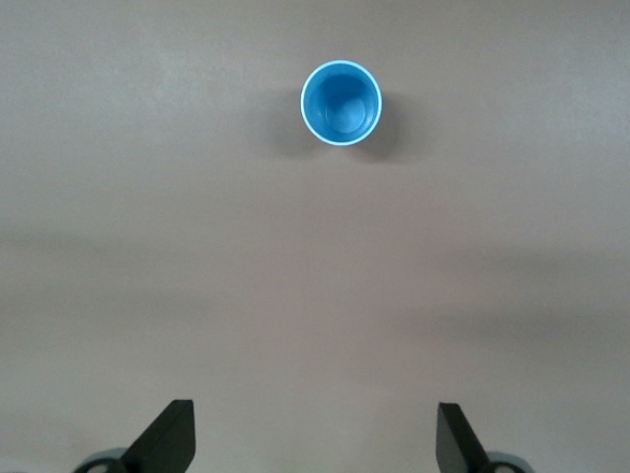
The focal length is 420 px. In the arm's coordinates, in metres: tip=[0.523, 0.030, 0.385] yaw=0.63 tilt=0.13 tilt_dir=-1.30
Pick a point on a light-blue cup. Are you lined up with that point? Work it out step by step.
Light-blue cup: at (340, 96)
Where the gripper would land: (348, 236)
Error right in the picture ~ -0.009 m
Error up in the picture ~ 0.170 m
Picture right, in the arm's axes = (cos(yaw), sin(yaw)) = (cos(0.63), sin(0.63)) = (0.808, 0.589)
Picture up, in the arm's axes = (-sin(yaw), cos(yaw)) = (-0.589, 0.808)
Move = error right * picture right + error up * picture up = -0.009 * (0.808, 0.589) + 0.170 * (-0.589, 0.808) = (-0.107, 0.132) m
Target = tip + move = (0.523, 0.030) + (-0.107, 0.132) = (0.416, 0.162) m
Length of the move = sqrt((-0.107)**2 + 0.132**2) = 0.170 m
Lined up (within 0.02 m)? 0.170 >= 0.02, so no
